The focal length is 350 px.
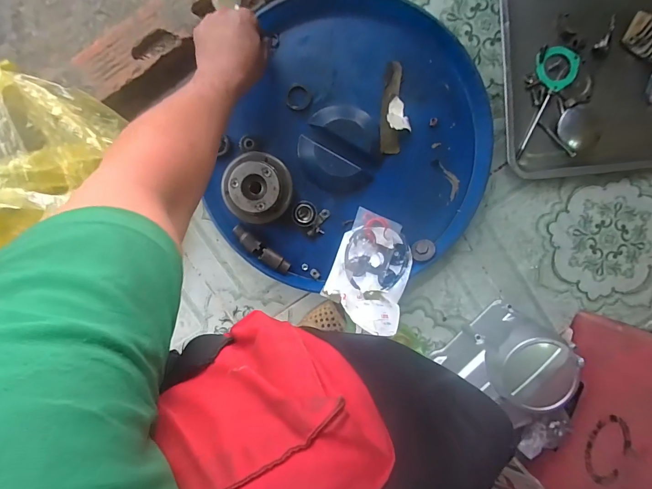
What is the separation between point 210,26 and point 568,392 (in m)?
0.684

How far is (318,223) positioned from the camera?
0.563 meters

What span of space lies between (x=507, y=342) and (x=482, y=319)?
0.267ft

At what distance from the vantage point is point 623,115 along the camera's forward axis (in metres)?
0.566

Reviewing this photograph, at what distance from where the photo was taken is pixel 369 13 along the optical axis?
52.8 cm

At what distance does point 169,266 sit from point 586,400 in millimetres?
608

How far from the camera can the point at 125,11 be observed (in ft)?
1.694

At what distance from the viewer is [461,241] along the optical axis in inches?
22.55

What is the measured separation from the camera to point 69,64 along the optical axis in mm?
519

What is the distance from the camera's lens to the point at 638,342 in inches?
18.27

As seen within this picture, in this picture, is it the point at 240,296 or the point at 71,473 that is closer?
the point at 71,473

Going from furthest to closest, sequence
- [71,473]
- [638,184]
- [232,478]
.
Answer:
[638,184] > [232,478] > [71,473]

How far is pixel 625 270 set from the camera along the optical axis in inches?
23.00

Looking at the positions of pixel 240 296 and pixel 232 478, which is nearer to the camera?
pixel 232 478

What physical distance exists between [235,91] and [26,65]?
1.255 ft

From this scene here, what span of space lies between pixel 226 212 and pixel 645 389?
618 mm

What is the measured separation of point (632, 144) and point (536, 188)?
173 mm

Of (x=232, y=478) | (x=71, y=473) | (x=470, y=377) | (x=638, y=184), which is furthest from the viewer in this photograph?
(x=638, y=184)

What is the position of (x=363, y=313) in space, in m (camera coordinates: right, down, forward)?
(0.050, 0.092, 0.463)

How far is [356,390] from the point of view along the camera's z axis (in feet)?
0.424

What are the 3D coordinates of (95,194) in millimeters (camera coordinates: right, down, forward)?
(-152, -33, 229)

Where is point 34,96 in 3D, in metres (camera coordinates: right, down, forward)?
(-0.383, -0.195, 0.456)
